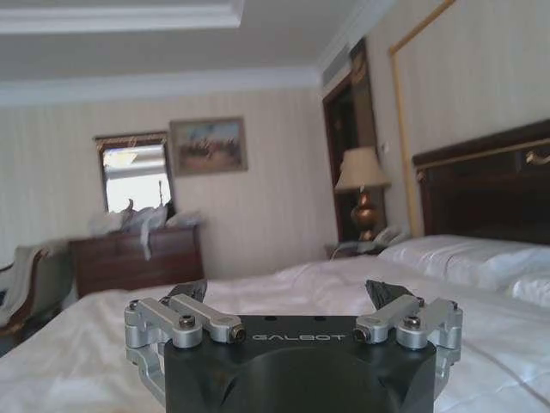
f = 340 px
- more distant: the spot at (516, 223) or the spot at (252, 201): the spot at (252, 201)
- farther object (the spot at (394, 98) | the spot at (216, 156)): the spot at (216, 156)
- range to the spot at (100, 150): 349 cm
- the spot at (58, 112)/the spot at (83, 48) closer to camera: the spot at (83, 48)
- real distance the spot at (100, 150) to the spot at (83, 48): 101 cm
